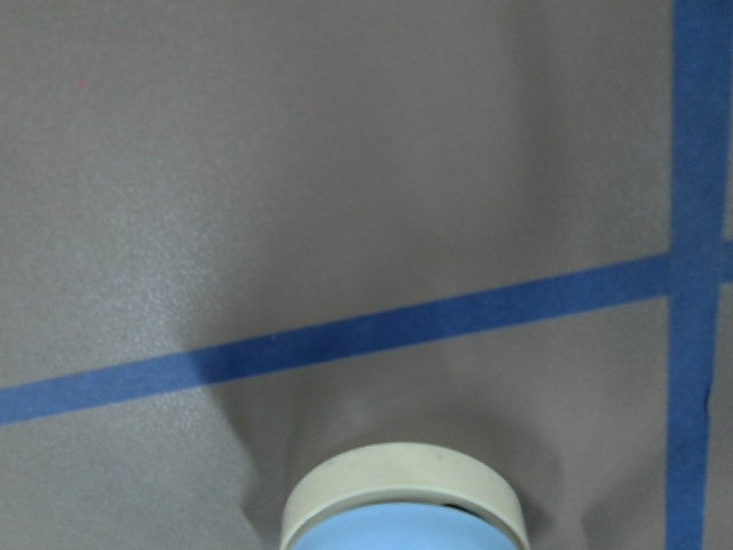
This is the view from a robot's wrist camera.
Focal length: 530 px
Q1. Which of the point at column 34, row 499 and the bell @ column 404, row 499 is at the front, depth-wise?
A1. The bell @ column 404, row 499.

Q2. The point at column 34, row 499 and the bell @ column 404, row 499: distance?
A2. 10.5 cm.

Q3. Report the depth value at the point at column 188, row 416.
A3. 13.2 cm.

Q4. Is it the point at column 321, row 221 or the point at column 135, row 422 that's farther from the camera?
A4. The point at column 135, row 422.

